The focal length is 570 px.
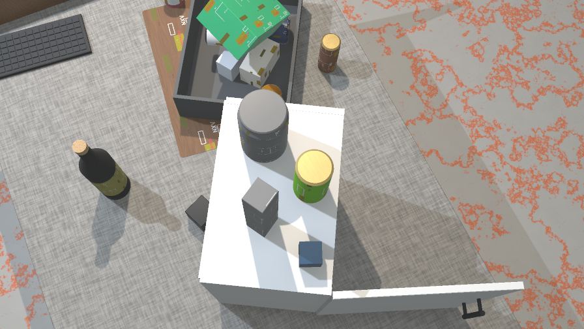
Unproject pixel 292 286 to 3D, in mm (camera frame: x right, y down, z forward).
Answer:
(2, 219, 1012)

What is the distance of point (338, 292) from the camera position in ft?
3.32

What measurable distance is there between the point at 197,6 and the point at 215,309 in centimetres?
82.4

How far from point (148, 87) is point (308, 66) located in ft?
1.50

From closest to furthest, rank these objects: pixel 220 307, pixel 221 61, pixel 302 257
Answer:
1. pixel 302 257
2. pixel 220 307
3. pixel 221 61

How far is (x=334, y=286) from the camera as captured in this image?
1428mm

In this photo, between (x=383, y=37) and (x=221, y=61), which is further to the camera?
(x=383, y=37)

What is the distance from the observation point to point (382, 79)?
246.7 cm

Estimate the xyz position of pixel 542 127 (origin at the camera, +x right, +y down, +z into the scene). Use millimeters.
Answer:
(1073, -158, 2419)

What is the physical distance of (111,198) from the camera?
57.61 inches

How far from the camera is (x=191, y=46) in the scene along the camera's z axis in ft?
5.17

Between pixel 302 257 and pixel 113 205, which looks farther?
pixel 113 205

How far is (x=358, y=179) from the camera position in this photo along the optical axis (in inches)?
59.86

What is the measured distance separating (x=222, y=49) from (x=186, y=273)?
25.32 inches

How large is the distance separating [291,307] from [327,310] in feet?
0.38

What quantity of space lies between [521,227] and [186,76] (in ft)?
4.91

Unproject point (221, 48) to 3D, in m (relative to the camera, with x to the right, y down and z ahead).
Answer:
(-0.204, -0.333, 1.629)

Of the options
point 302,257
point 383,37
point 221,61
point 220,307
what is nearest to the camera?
point 302,257

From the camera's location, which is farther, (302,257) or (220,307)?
(220,307)

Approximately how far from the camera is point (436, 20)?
2.57 meters

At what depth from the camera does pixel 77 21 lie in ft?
5.34

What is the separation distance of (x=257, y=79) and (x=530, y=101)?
145.2 centimetres

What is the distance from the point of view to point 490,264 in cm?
222.3
